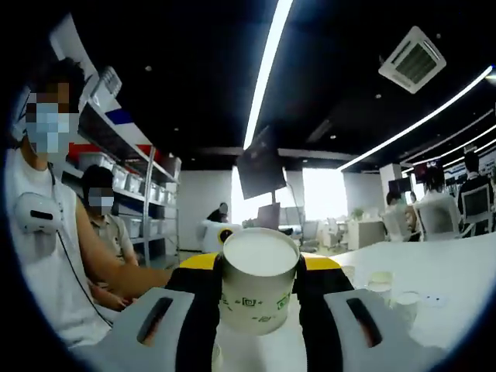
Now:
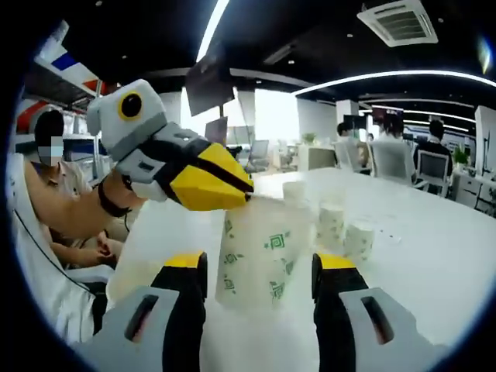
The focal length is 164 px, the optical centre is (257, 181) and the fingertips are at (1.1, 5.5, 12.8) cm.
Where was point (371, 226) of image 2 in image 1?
[415, 298]
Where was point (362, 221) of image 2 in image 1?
[408, 293]
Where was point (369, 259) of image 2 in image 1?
[413, 328]
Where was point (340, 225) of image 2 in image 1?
[387, 304]
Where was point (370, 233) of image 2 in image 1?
[414, 305]
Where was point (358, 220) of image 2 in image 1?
[404, 294]
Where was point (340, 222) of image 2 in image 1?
[387, 299]
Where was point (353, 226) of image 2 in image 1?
[398, 303]
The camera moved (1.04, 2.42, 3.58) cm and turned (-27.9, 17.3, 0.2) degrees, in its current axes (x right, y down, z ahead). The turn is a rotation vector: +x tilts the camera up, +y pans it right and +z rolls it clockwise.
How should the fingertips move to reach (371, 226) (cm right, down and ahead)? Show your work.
In image 1: (415, 298)
Lens distortion: too large to triangulate
Depth ≈ 22.5 cm
Right of the camera ≈ 19.7 cm
Down from the camera ≈ 7.9 cm
Offset = (right, down, depth) − fingertips = (19.7, 7.9, 22.5) − (1.1, 5.5, 12.8) = (18.6, 2.4, 9.7) cm
Between the fingers? no
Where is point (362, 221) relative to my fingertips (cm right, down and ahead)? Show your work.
In image 1: (408, 293)
Lens distortion: too large to triangulate
Depth ≈ 24.5 cm
Right of the camera ≈ 18.9 cm
Down from the camera ≈ 7.2 cm
Offset = (right, down, depth) − fingertips = (18.9, 7.2, 24.5) − (1.1, 5.5, 12.8) = (17.8, 1.7, 11.7) cm
Between the fingers? no
